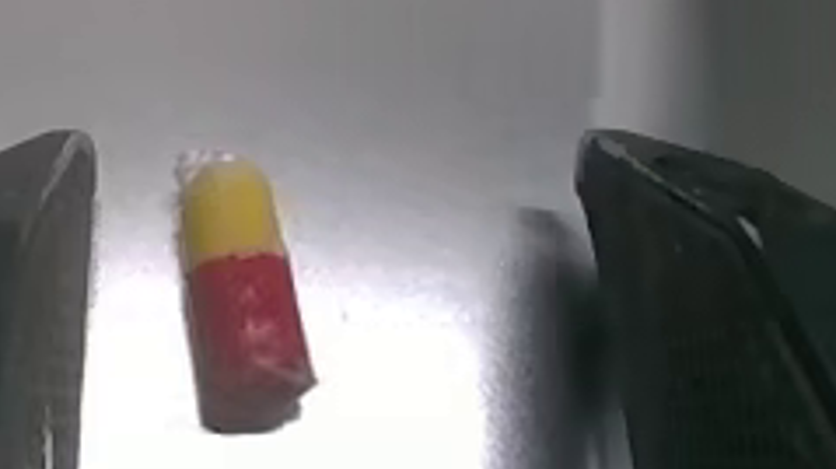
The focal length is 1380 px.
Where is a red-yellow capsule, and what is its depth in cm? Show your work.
Position in the image: (246, 337)
Edge pixels: (225, 159), (262, 429)
Apparent size = √((262 - 225)² + (429 - 159)²) = 273 px
True size ≈ 2.1 cm
Distance = focal length × true size / apparent size = 1380 × 2.1 / 273 = 10.6 cm
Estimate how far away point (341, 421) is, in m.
0.10
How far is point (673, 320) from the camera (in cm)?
8.2
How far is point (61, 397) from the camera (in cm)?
8.6
